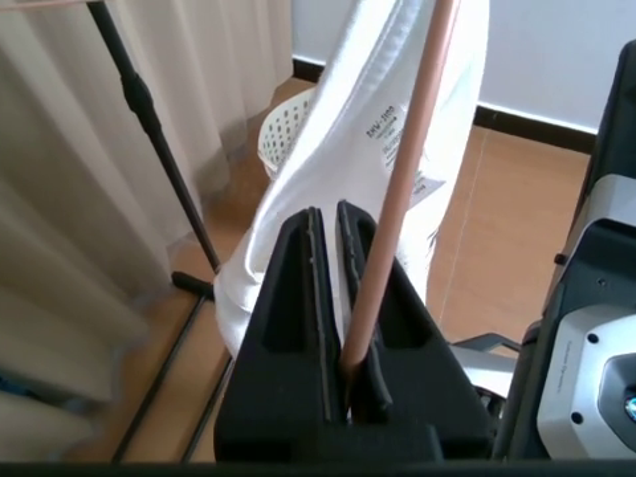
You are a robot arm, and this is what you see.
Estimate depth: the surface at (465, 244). 142.0 cm
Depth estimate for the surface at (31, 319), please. 80.5 cm
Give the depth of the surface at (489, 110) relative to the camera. 160.2 cm
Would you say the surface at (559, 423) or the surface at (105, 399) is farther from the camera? The surface at (105, 399)
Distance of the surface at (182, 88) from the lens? 97.5 cm
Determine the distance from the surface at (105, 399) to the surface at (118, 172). 60.5 cm
